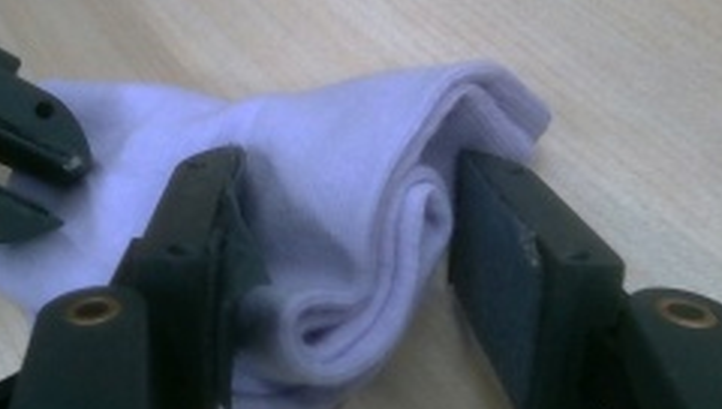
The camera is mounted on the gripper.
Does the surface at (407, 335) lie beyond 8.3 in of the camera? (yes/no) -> No
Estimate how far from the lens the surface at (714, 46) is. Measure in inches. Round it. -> 5 in from the camera.
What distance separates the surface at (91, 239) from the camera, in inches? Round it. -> Around 4 in.
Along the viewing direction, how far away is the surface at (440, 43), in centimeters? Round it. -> That's 13 cm.
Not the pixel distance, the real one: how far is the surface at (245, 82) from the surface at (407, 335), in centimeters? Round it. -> Straight line: 6 cm.
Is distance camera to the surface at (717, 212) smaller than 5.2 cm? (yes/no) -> No
